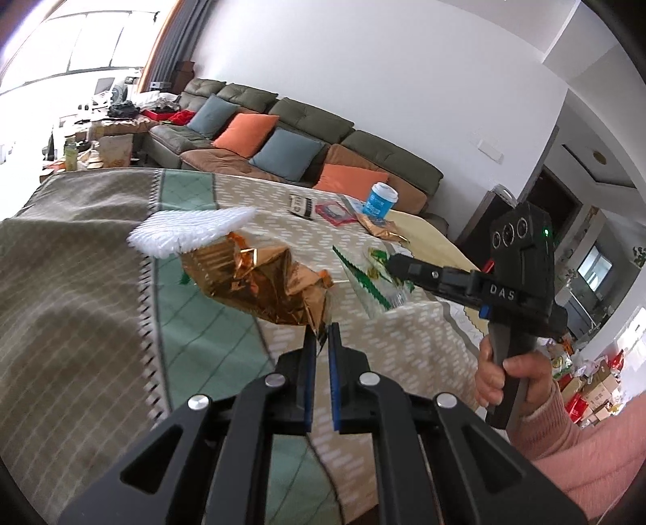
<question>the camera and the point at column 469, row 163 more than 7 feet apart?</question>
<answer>No.</answer>
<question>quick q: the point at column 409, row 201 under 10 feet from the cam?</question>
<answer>Yes.</answer>
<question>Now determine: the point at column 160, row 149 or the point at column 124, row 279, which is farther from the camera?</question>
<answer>point at column 160, row 149</answer>
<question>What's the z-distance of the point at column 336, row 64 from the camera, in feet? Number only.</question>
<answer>4.7</answer>
